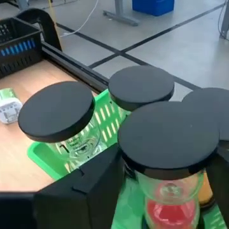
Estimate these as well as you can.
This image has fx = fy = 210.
In the image from the wrist camera, what shift lines the gripper up on the black-lidded jar seen at <169, 137> in cm? 0.0 centimetres right, then 1.7 centimetres up
